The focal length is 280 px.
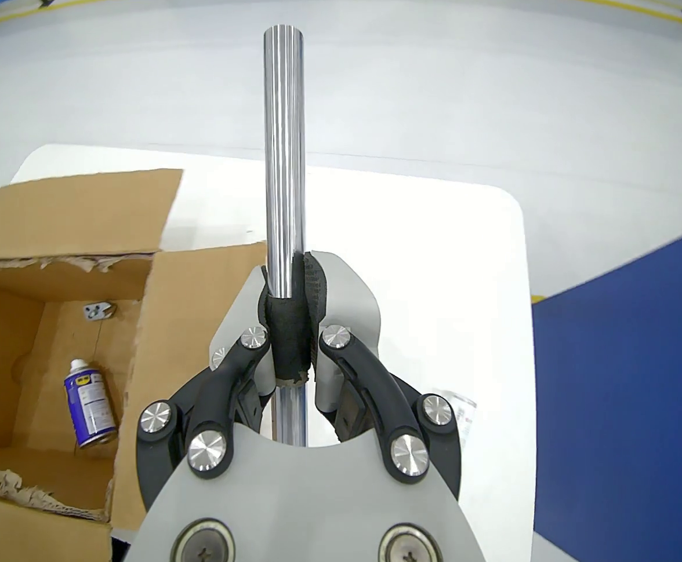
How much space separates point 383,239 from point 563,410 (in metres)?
0.67

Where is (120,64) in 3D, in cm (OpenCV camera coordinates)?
(-146.0, -142.9, 157.5)

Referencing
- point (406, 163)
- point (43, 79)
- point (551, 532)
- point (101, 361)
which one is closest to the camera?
point (101, 361)

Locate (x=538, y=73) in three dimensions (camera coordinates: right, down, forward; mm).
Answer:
(1105, -1149, 1476)

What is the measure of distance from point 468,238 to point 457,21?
204.1 centimetres

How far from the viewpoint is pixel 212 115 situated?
1.40 meters

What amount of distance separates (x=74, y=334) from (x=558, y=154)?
181.1 cm

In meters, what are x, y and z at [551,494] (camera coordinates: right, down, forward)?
(0.535, 0.545, 0.724)

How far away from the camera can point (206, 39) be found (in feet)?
5.33

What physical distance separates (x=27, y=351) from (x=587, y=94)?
2369mm

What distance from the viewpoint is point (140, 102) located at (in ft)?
4.76

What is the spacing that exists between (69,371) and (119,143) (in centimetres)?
154.9

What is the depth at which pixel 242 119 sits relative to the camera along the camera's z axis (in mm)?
1388

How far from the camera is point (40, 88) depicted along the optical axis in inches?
60.13

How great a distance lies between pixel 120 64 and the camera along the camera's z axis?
157.5cm

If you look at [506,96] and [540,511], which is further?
[506,96]

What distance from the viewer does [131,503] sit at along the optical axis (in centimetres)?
19.9

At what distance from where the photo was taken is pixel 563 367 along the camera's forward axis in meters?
0.71

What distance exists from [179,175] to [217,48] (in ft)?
6.44

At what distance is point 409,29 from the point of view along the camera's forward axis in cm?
161.0

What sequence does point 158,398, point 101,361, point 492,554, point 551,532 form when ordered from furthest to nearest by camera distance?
1. point 551,532
2. point 101,361
3. point 492,554
4. point 158,398

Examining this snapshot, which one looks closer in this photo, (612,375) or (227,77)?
(612,375)

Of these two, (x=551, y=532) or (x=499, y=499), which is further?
(x=551, y=532)
